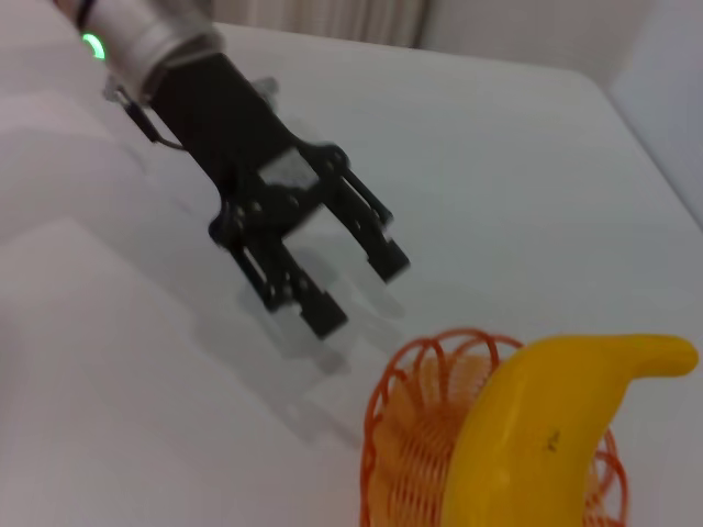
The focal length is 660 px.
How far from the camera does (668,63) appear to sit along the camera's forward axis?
1.983ft

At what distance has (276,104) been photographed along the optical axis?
542 mm

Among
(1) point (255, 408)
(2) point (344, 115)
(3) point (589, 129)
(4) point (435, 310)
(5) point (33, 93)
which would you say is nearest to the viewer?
(1) point (255, 408)

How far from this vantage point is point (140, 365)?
13.64 inches

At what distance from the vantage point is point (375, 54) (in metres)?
0.64

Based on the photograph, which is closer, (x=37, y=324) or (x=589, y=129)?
(x=37, y=324)

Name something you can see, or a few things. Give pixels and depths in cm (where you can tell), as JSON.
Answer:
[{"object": "basket", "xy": [423, 440], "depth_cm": 33.9}, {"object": "banana", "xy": [549, 429]}]

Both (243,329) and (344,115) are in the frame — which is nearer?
(243,329)

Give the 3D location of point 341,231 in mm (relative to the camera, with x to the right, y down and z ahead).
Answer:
(-12, -23, 453)

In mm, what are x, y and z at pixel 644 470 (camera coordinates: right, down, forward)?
(157, 113, 369)

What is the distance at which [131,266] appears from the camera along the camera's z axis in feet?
1.28

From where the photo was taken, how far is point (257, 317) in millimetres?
385

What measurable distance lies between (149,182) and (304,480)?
0.23 metres

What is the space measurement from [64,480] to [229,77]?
20.1cm

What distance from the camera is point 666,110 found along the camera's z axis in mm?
604

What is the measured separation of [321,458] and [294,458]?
0.52 inches

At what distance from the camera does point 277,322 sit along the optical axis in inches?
15.18

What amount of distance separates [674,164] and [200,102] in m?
0.45
